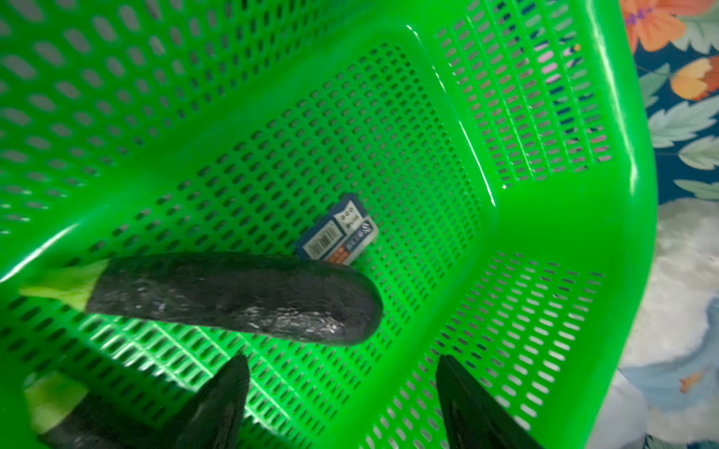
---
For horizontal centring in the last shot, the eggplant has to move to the right.
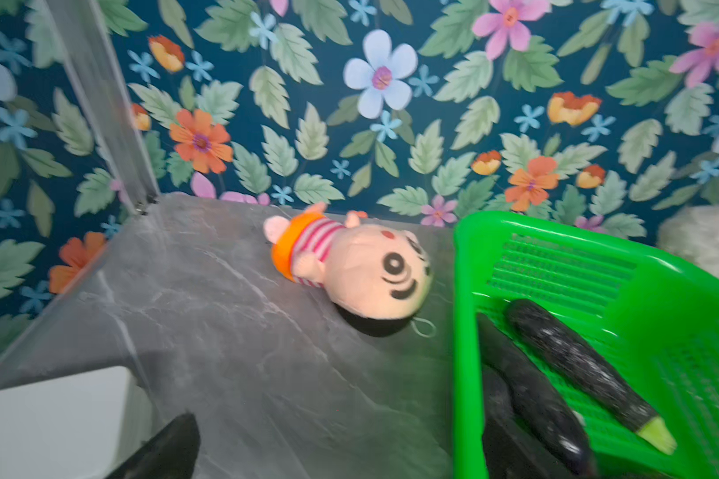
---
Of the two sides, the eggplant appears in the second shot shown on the right.
